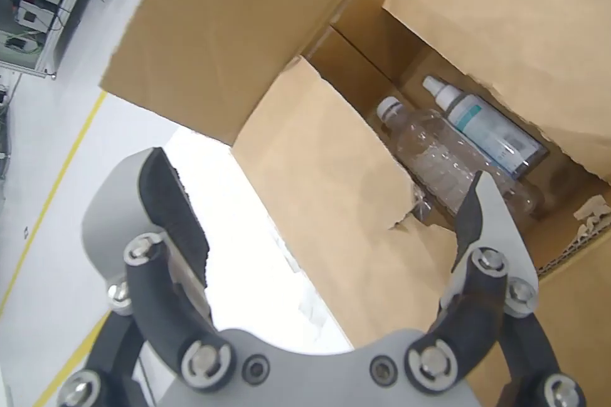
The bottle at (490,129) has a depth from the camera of 29.9 cm.
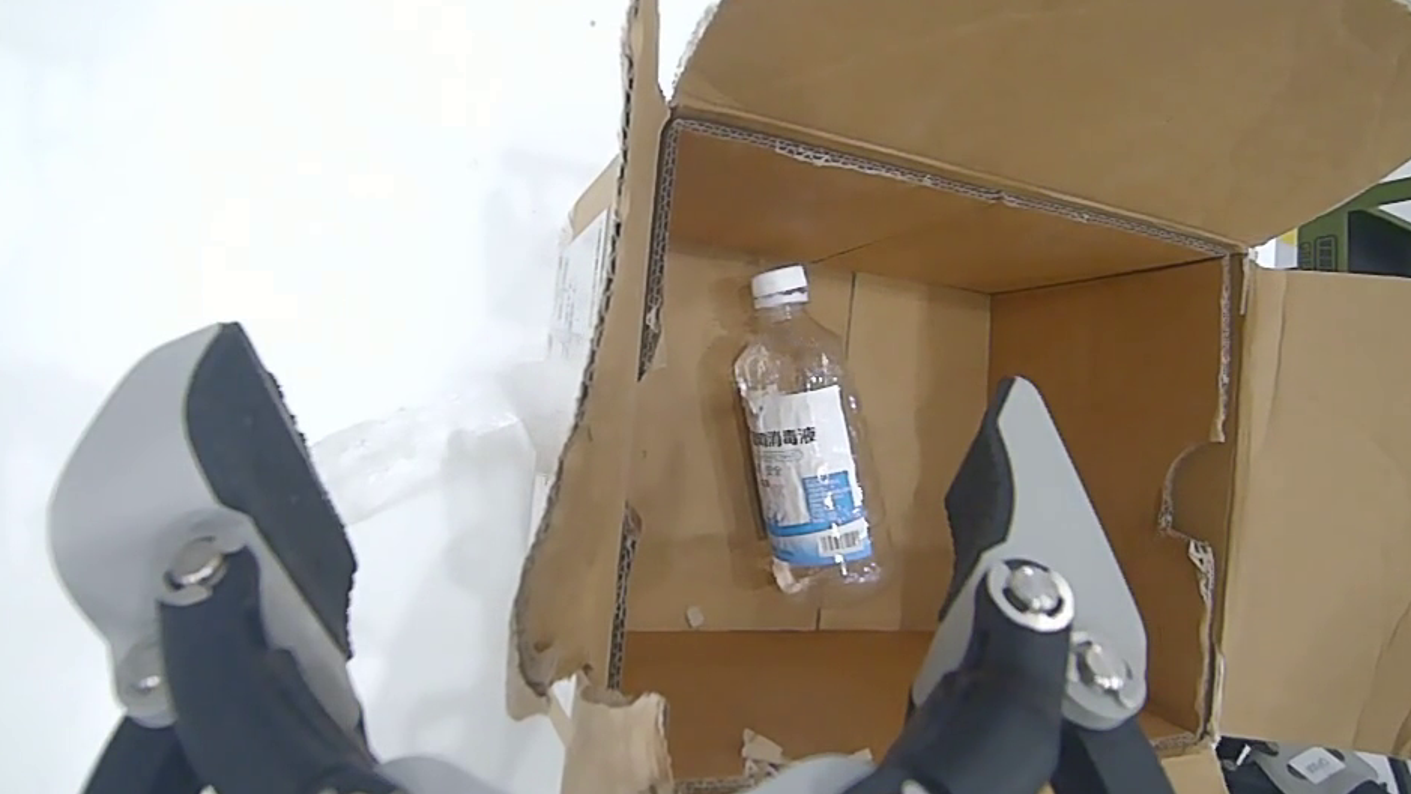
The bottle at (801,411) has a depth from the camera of 38.0 cm.
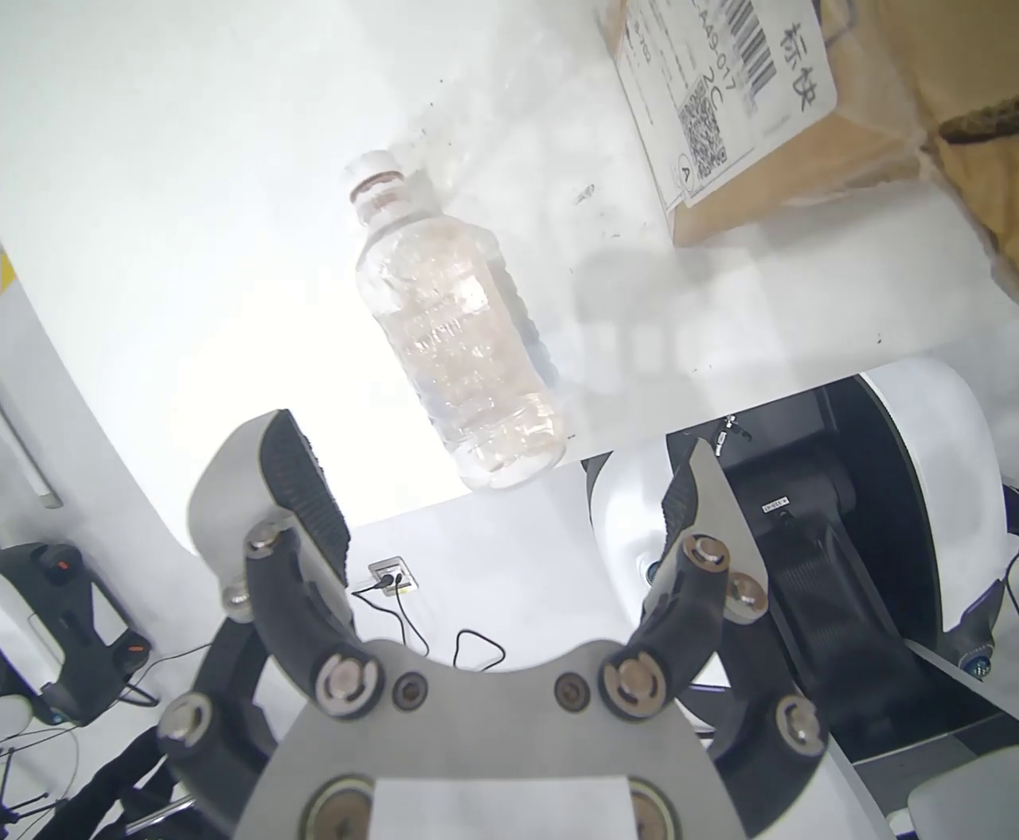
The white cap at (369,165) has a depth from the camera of 17.8 cm.
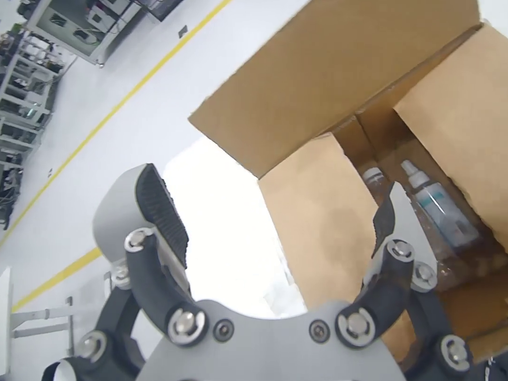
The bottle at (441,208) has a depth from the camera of 31.1 cm.
